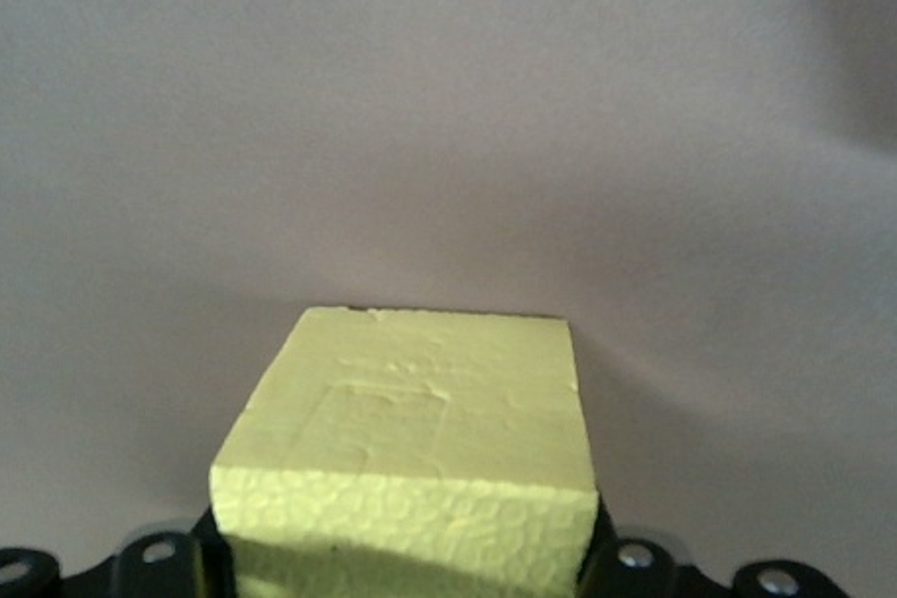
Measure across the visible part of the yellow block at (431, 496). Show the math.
Physical size: about 5.9 cm
Endpoints: (213, 496), (597, 496)
Size in pixels = 597 - 213 = 384 px
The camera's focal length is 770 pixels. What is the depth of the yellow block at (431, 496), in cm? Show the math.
Distance = focal length * physical size / size in pixels = 770 * 5.9 / 384 = 11.8 cm
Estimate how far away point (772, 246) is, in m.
0.16
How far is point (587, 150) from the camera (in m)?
0.16
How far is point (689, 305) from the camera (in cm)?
16.6
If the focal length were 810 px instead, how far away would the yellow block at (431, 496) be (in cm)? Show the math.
Distance = focal length * physical size / size in pixels = 810 * 5.9 / 384 = 12.4 cm
